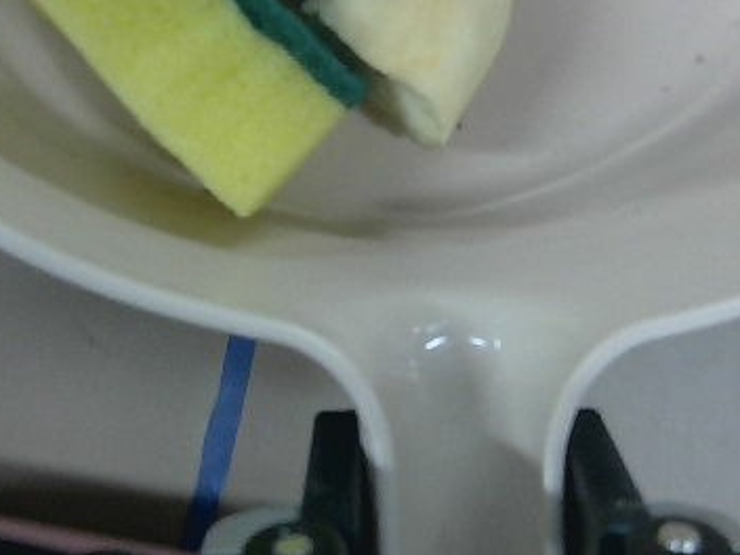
(1) what is distance of the spot at (255, 249) to the camera
Reply in plain English.
Solution: The camera is 170 mm from the spot at (255, 249).
(2) Camera distance of the spot at (335, 131)? Reply in plain English.
Solution: It's roughly 189 mm from the lens.
(3) The spot at (312, 19) is how far from the spot at (5, 36)? Reply in plain English.
Solution: It's about 56 mm.
(4) depth of the spot at (312, 19)
Reply in plain English.
Solution: I'd say 171 mm.
(5) i need the depth for the spot at (705, 47)
Reply in plain English.
Solution: The camera is 195 mm from the spot at (705, 47).
(6) Let me know the depth of the spot at (19, 284). Reply in plain English.
Solution: Somewhere near 322 mm.
(7) Along the viewing direction, how far away is the spot at (5, 36)? Reply in plain English.
Solution: Maybe 176 mm.
